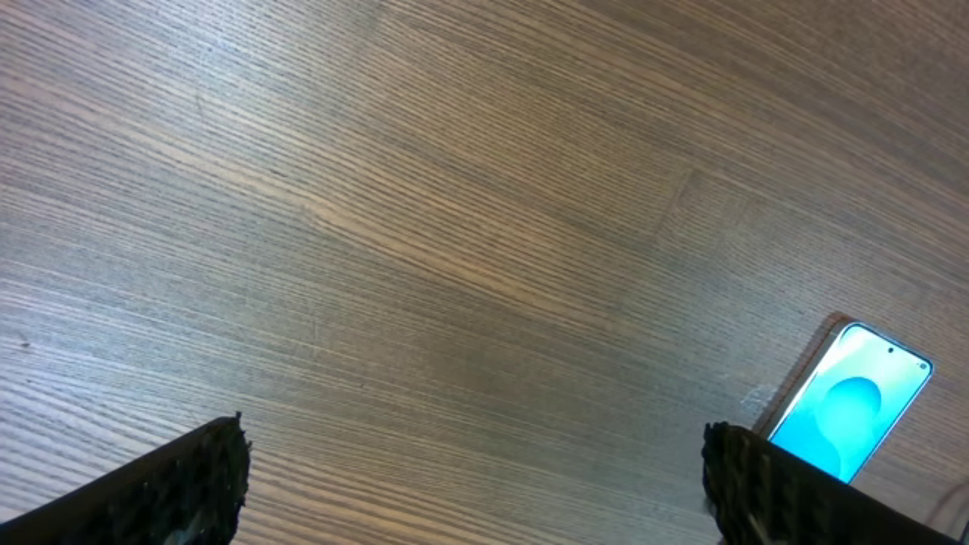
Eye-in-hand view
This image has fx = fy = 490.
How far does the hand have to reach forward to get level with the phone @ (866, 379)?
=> 15.7 centimeters
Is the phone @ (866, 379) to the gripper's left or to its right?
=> Right
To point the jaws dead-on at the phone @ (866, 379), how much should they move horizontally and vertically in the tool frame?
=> 22.2 centimeters to the right and 10.7 centimeters down
